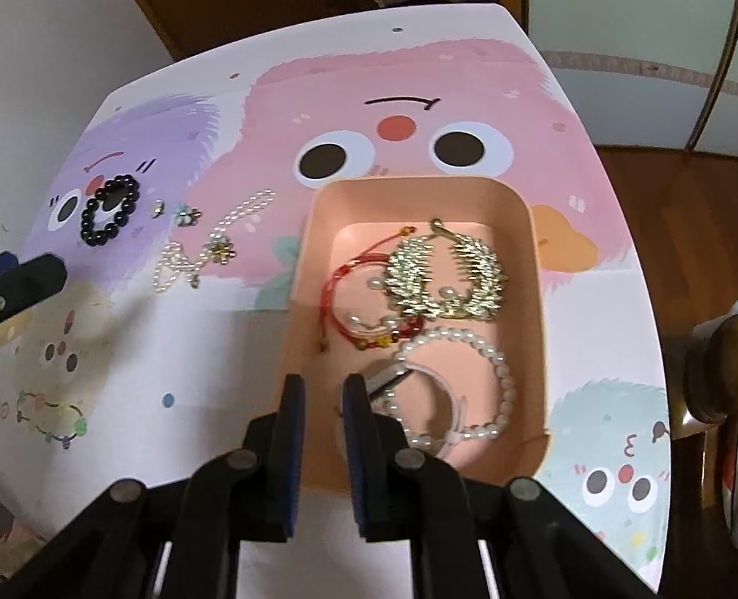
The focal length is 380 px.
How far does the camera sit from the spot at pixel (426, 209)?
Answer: approx. 10 in
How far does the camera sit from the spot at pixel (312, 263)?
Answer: approx. 9 in
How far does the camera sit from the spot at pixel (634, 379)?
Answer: approx. 7 in
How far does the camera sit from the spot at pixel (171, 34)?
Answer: approx. 46 in
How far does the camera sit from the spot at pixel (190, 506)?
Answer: approx. 2 in
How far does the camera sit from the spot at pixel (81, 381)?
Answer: approx. 10 in
